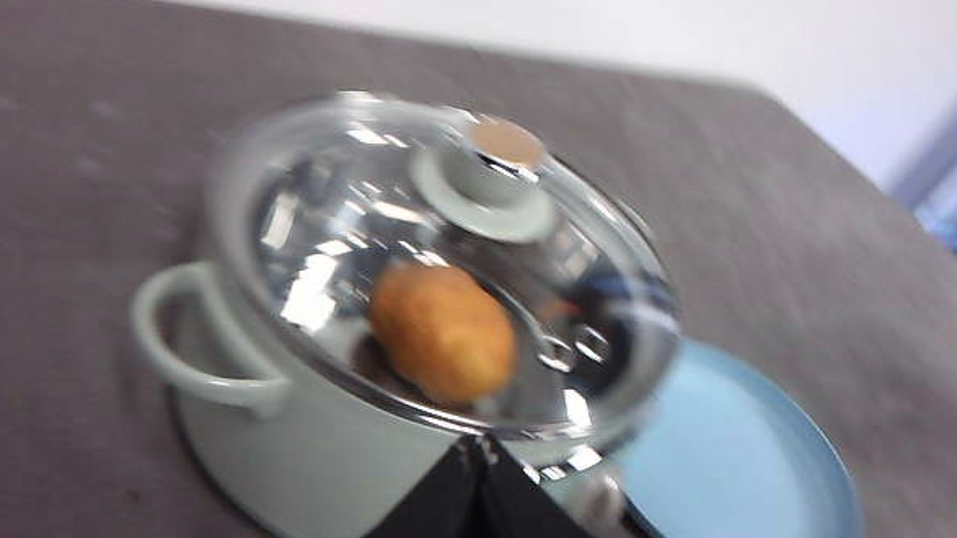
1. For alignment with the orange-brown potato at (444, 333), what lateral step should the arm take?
Around 16 millimeters left.
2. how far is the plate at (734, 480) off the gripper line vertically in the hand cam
212 millimeters down relative to the gripper axis.
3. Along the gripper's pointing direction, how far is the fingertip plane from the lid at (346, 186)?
296 millimeters in the pointing direction.
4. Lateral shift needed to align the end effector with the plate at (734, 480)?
Best guess: 174 millimeters right.
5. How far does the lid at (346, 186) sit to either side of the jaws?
It's 73 millimeters left.
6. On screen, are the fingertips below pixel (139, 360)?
Yes.
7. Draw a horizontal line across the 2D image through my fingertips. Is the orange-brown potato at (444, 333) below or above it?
In the 2D image, the orange-brown potato at (444, 333) is above the fingertips.
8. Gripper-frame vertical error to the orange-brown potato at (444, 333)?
Go 66 millimeters down.
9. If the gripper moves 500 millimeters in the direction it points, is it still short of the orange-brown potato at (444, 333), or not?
No.
